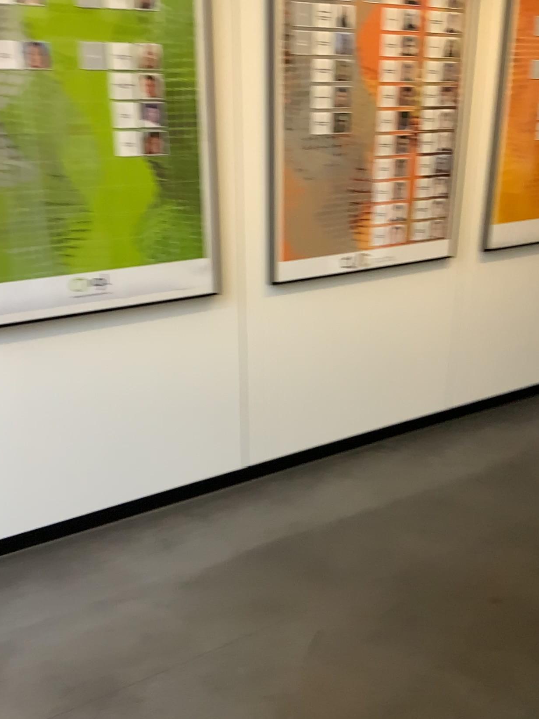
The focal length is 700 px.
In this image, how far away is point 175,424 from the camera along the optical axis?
105 inches

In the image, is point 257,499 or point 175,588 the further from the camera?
point 257,499

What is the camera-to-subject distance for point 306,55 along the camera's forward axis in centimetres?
244

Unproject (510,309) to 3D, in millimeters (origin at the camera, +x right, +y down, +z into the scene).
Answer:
(1167, -244, 3382)

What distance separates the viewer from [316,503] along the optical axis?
281cm

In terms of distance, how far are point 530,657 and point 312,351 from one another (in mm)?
1364

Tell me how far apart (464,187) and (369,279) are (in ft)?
1.94

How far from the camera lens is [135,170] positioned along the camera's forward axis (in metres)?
2.26

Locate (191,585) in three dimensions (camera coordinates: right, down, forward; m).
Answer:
(-0.26, 0.75, 2.34)

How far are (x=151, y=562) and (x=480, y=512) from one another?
1.26m

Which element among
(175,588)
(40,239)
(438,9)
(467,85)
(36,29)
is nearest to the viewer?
(36,29)

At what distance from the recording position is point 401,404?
3232mm

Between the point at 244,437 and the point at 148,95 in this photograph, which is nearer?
the point at 148,95

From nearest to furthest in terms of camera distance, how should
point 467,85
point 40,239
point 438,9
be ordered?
1. point 40,239
2. point 438,9
3. point 467,85

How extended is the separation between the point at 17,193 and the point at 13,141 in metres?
0.15

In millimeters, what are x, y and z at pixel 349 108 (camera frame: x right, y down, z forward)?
(295, -928, 2576)

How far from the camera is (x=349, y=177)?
105 inches

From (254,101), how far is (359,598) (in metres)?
1.70

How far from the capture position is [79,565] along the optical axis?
8.00 feet

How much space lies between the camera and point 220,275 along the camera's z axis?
257cm

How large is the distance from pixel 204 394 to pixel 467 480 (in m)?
1.17

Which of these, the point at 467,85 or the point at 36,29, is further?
the point at 467,85

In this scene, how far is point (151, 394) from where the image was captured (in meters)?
2.59
